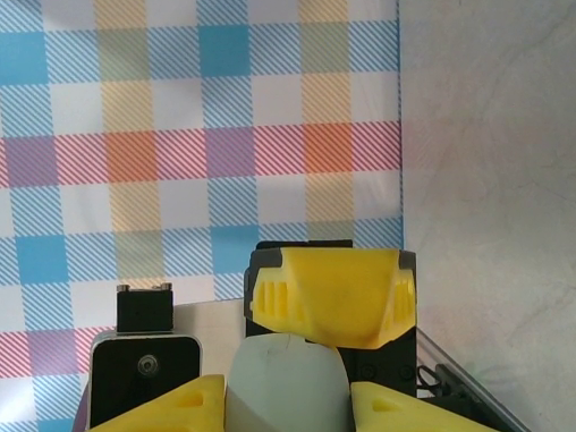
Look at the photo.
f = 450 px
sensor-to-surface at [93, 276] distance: 799 millimeters
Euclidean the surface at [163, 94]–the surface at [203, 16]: 151 millimeters
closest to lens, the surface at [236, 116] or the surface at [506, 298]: the surface at [506, 298]
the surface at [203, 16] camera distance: 782 millimeters
